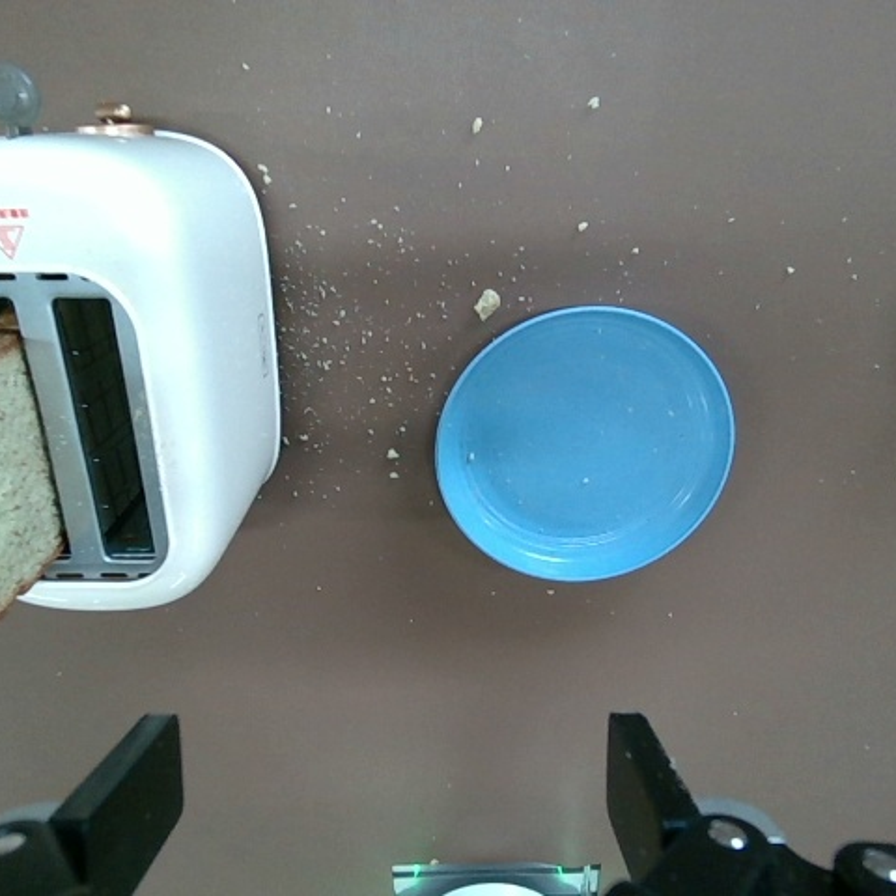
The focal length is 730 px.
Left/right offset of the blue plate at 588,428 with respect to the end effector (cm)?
right 10.9 cm

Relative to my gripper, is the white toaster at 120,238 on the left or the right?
left

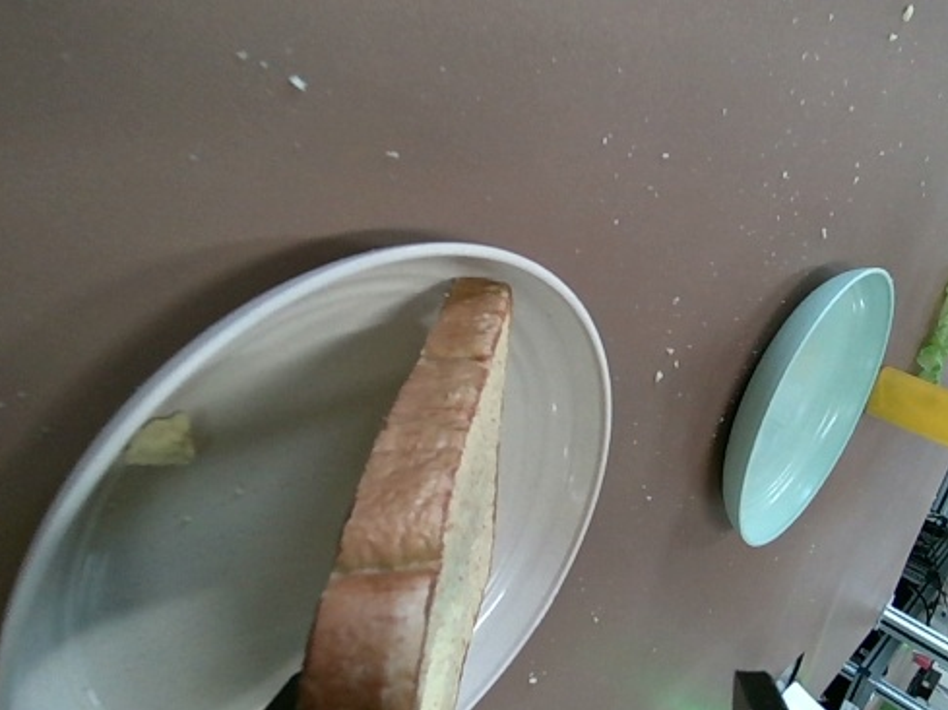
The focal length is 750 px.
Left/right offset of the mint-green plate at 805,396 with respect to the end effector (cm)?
right 16.9 cm

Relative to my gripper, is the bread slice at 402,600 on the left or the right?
left

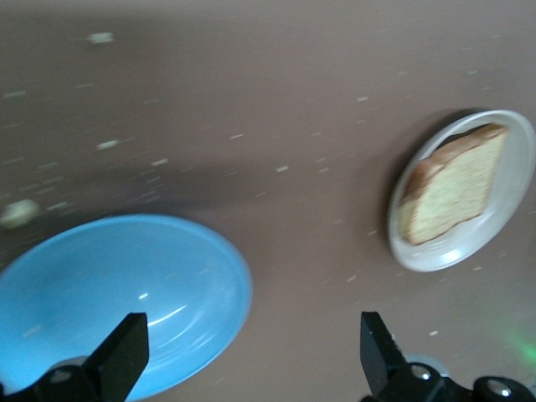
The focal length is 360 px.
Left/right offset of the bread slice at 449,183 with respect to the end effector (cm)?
right 17.8 cm

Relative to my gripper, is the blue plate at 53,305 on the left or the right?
left

